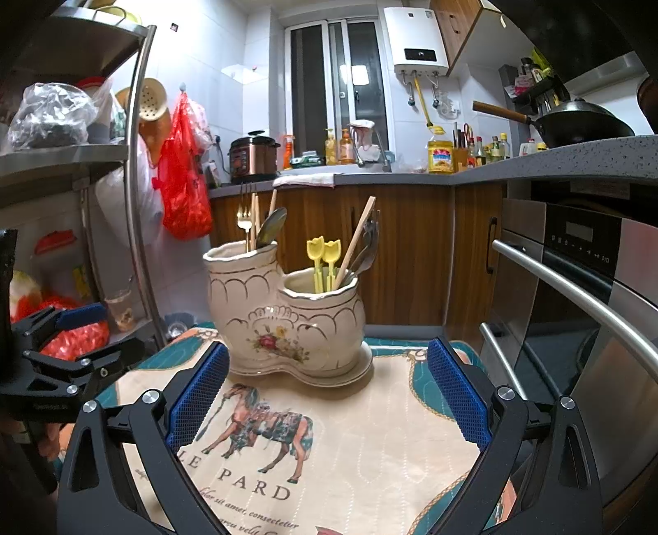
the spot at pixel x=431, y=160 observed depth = 1251 millimetres
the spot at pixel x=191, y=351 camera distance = 321 millimetres
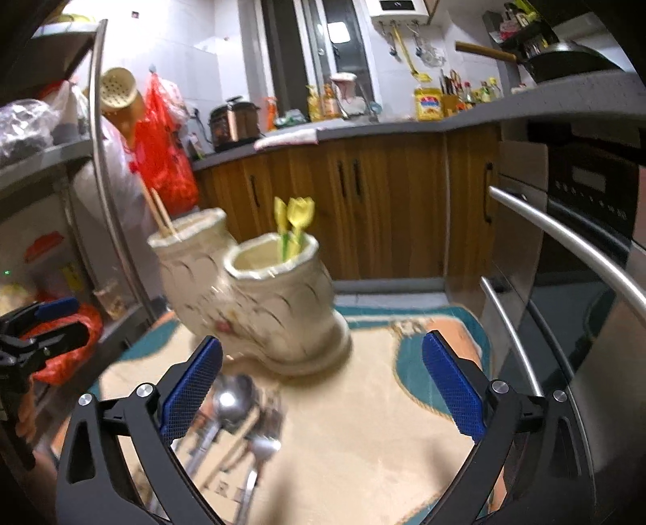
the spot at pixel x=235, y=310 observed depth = 196 millimetres
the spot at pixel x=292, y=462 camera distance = 143 millimetres
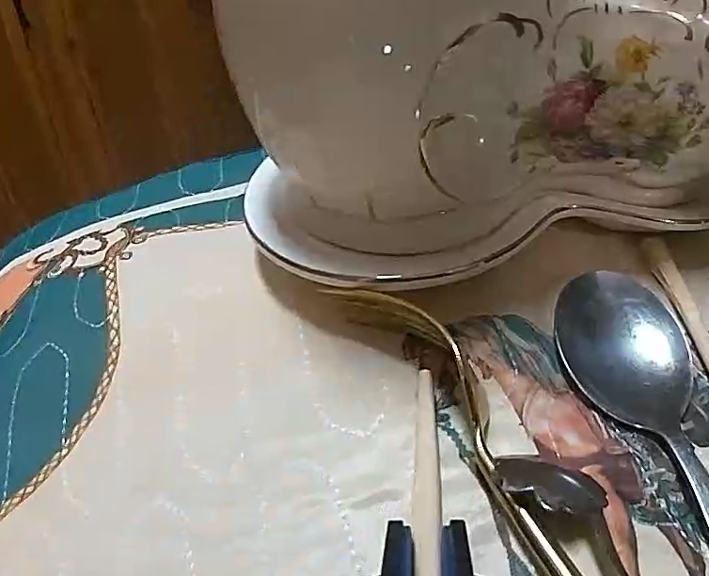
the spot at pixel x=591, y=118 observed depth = 148 millimetres
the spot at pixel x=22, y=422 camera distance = 156 millimetres
